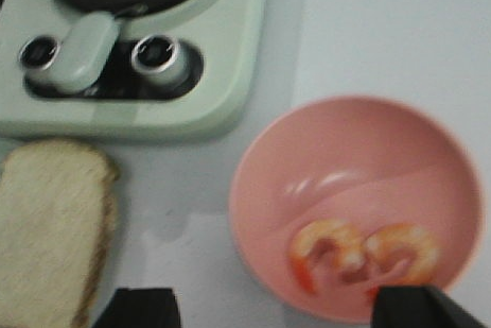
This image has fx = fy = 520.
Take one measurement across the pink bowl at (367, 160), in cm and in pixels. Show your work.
Real size ~ 13.1 cm
Opposite edges: (241, 254), (467, 157)
Apparent size = sqrt((467 - 241)**2 + (254 - 157)**2) = 246 px
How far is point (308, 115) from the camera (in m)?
0.312
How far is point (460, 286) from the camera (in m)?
0.305
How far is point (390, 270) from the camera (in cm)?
30.8
